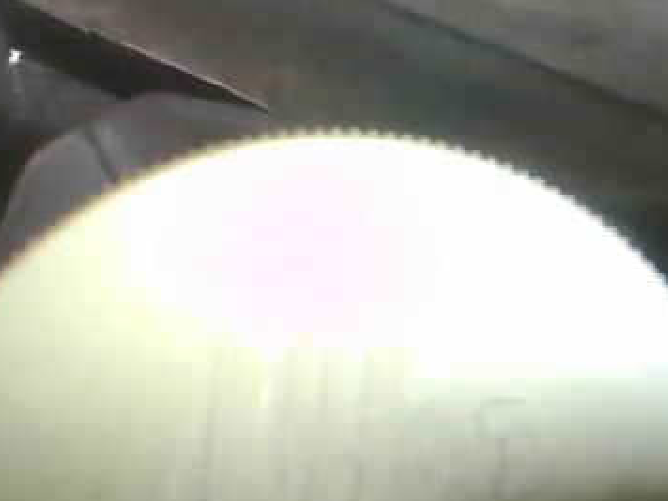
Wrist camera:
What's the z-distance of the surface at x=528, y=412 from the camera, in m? 0.081
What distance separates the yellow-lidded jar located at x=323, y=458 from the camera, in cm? 7.9
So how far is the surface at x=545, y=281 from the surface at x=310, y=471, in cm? 2.5
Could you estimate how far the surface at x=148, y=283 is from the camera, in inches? 3.0
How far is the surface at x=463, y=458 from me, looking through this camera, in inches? 3.2
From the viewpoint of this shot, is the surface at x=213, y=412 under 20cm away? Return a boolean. True
